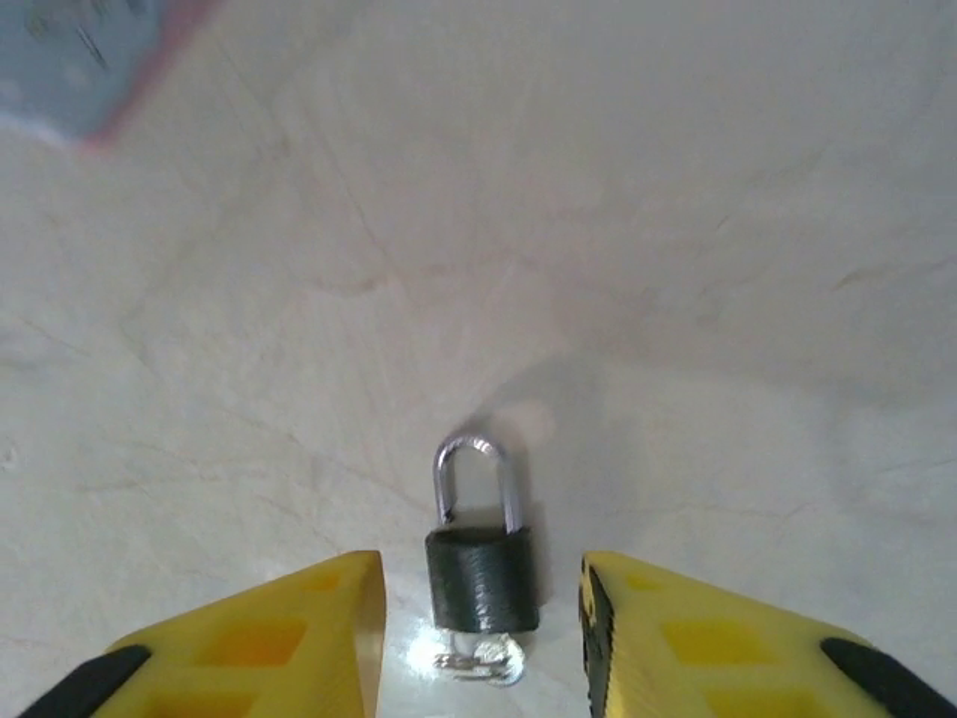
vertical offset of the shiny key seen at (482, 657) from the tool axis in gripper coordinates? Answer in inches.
down 4 inches

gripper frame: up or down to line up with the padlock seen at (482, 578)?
down

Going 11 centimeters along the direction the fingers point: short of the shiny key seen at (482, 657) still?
no

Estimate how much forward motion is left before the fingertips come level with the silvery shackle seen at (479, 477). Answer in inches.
3 inches

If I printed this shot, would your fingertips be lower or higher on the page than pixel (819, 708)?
higher

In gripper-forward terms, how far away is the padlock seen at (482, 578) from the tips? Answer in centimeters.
6 centimeters

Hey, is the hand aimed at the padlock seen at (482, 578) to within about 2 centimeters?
no

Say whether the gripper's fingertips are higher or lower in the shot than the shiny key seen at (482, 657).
higher

